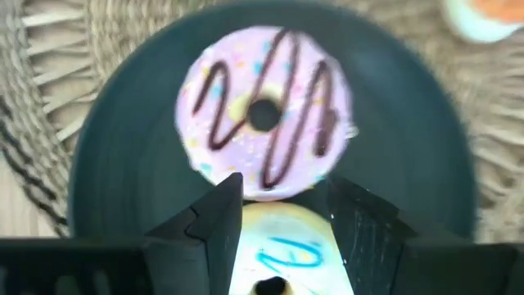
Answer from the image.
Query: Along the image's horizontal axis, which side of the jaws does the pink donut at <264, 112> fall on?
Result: left
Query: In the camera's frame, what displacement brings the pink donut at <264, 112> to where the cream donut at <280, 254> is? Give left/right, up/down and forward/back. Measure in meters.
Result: right 0.01 metres, then down 0.06 metres, then back 0.00 metres
